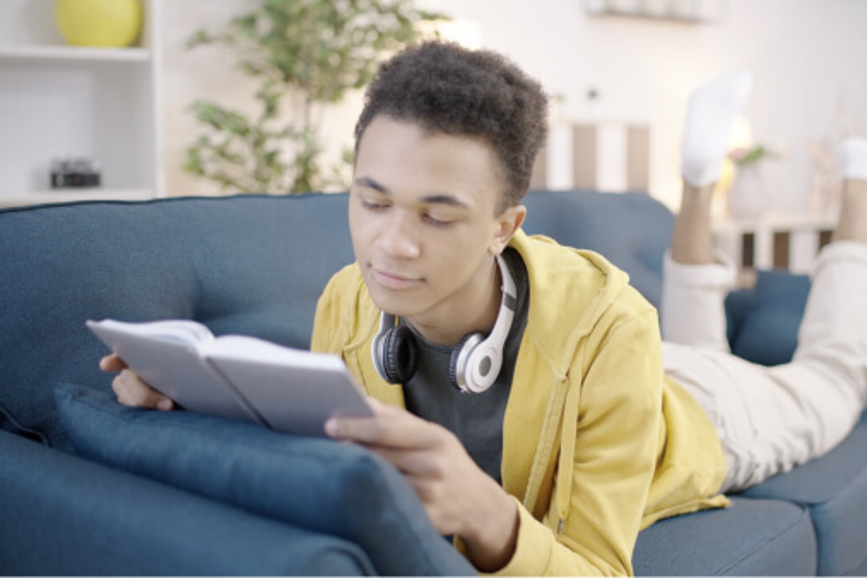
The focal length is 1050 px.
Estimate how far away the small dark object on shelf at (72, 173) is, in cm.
293.8
